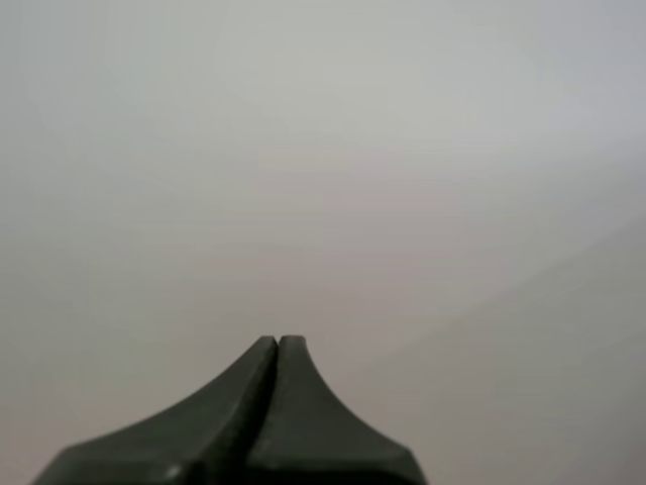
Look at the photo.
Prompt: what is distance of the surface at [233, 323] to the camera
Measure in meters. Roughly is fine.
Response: 0.50

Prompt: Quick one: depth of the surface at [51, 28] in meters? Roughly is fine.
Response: 0.48

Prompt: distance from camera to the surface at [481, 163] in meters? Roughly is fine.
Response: 0.43

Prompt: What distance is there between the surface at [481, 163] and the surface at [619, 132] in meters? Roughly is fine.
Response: 0.14

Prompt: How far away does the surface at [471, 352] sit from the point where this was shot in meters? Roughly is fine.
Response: 0.46

